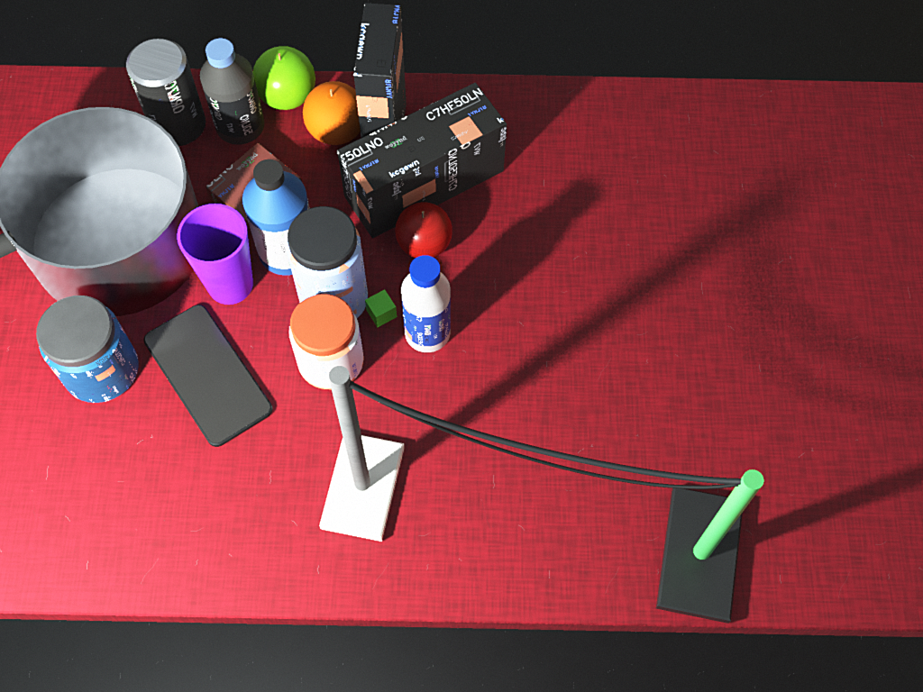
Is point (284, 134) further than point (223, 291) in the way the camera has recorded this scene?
Yes

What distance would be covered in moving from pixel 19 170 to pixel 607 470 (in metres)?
0.71

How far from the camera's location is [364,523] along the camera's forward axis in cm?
119.0

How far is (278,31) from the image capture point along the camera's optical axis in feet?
8.45

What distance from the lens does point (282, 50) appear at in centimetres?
137.9

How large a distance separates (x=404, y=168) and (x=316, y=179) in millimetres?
151

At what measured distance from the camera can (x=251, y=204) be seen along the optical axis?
4.016ft

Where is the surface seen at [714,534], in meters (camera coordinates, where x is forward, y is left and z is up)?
(1.102, -0.236, -0.176)

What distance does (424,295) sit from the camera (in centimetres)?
118.3

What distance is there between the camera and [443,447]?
1241 mm

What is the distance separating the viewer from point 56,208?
1357 mm

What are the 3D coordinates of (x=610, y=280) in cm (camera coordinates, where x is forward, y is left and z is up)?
(132.7, -16.7, 7.3)

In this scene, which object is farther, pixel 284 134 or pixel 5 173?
pixel 284 134

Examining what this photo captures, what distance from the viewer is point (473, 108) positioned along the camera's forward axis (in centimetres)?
130.9

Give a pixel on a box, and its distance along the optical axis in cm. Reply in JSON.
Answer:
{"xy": [423, 158], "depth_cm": 128.1}

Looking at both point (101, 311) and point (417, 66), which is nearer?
point (101, 311)

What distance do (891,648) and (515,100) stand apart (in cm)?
120.8

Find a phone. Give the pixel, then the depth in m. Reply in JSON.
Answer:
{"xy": [207, 375], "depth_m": 1.265}

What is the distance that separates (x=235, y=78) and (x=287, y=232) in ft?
0.65
